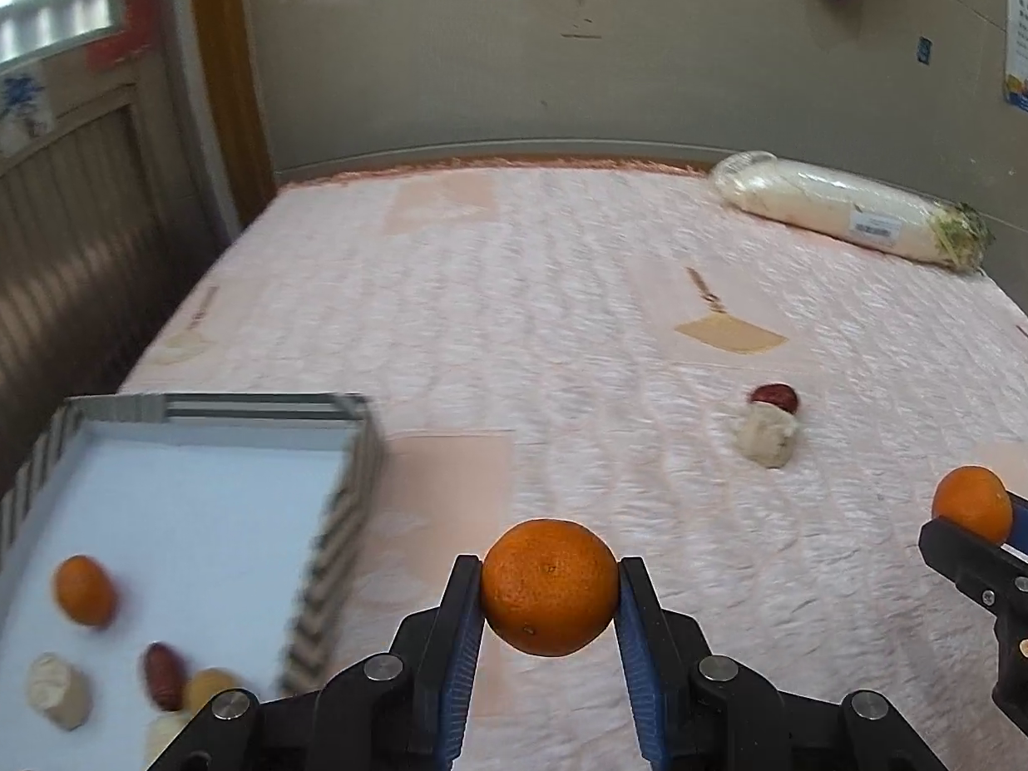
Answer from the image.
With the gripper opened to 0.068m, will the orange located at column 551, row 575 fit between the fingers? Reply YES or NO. YES.
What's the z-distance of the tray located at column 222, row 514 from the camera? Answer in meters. Somewhere near 0.209m.
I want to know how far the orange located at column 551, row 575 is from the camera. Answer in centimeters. 10.5cm or so.
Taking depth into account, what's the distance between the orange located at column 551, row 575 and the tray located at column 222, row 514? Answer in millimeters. About 188mm.
